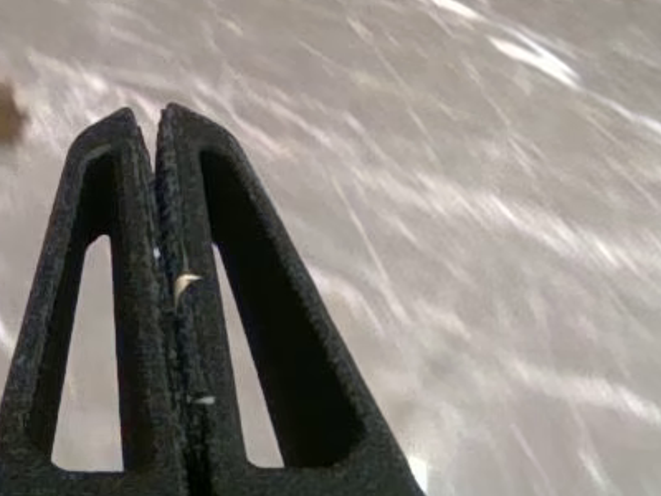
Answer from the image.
Range to the surface at (285, 33) (centimeters)?
Answer:
54.8
Depth reading at the surface at (433, 124) (centimeters)?
Answer:
53.7
Checking: how far is the surface at (418, 205) from my camera right now (centimeters)?
Answer:
49.7
Along the viewing direction, how far away is the surface at (656, 151) (centimeters)?
Answer:
58.2
what depth is the surface at (242, 62) at
[centimeters]
Answer:
52.3
What's the distance to the surface at (415, 121) from the camera position (centimeters)?
Answer:
53.4
Tell me the distance from the viewpoint to the surface at (341, 139). [centimeters]
Answer:
50.9
